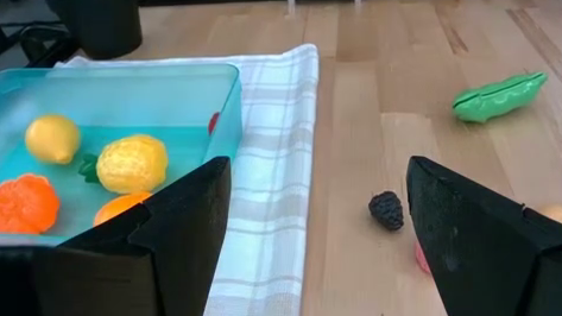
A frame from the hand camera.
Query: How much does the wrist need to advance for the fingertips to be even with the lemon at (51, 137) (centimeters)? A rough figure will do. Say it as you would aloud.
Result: twenty-one centimetres
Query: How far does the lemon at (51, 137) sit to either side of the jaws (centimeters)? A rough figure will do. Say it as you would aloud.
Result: twenty-two centimetres left
